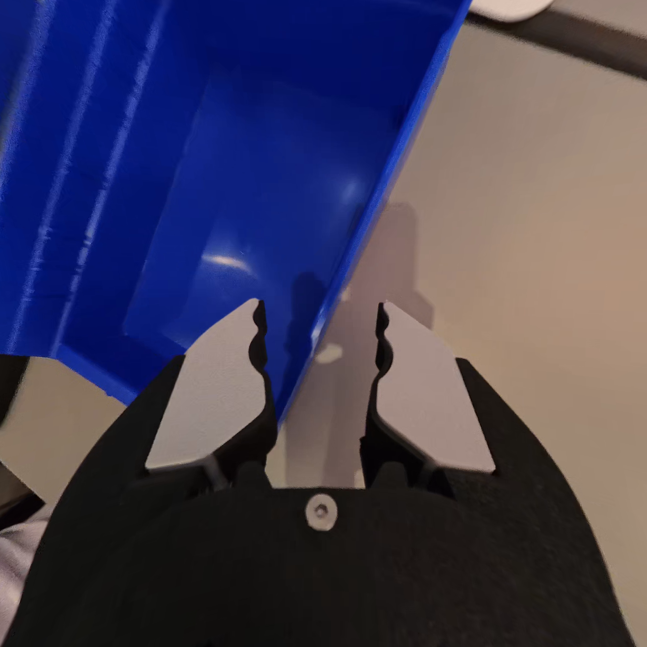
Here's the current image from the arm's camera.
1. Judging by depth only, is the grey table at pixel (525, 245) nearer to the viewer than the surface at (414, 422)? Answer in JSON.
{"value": false}
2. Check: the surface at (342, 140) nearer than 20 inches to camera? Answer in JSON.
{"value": true}
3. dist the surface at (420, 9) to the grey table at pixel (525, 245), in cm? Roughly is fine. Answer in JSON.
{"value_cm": 15}
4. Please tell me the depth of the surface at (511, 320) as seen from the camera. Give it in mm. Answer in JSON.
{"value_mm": 194}
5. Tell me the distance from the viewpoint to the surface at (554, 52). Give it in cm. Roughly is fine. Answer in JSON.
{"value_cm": 18}
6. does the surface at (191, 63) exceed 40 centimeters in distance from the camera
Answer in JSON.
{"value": false}
